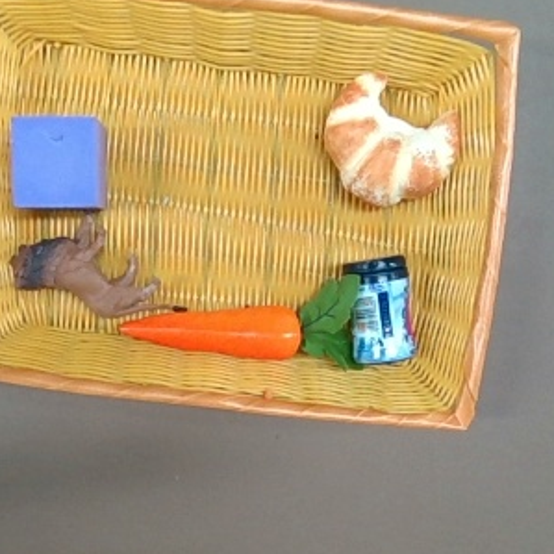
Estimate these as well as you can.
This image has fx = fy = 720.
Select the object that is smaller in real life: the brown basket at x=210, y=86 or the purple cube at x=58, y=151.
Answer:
The purple cube
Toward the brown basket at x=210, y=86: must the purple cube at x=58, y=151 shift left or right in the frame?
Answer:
Right
